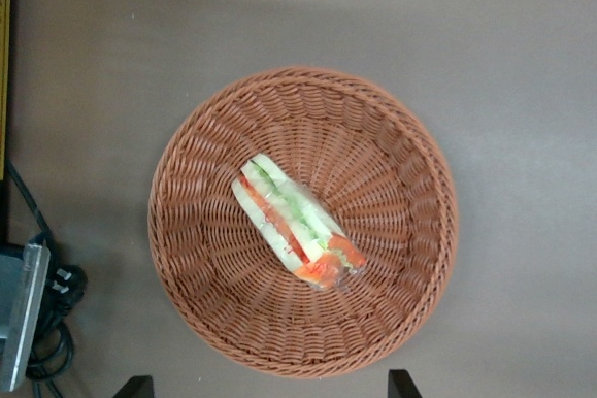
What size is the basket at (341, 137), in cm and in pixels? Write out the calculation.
True size ≈ 29.1 cm
Edge pixels: (302, 67), (302, 376)
Apparent size = 376 − 67 = 309 px
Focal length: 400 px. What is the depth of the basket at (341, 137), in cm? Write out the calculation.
Distance = focal length × true size / apparent size = 400 × 29.1 / 309 = 37.7 cm
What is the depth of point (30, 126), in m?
0.43
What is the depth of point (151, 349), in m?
0.46
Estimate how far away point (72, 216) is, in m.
0.45
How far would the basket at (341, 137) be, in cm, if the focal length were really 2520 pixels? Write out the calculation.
Distance = focal length × true size / apparent size = 2520 × 29.1 / 309 = 237.3 cm
